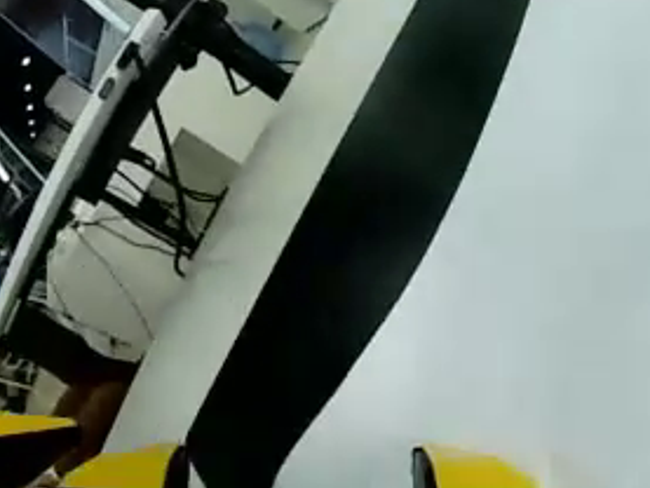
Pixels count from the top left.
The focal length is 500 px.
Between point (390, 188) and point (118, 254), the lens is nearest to point (390, 188).
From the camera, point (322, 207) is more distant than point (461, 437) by 13.5 centimeters.
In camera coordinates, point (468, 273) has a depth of 14.8 centimeters.
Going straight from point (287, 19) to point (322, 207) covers 339.5 centimeters.
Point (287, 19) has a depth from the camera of 325.5 centimeters.
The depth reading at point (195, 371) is 27.1 centimeters.
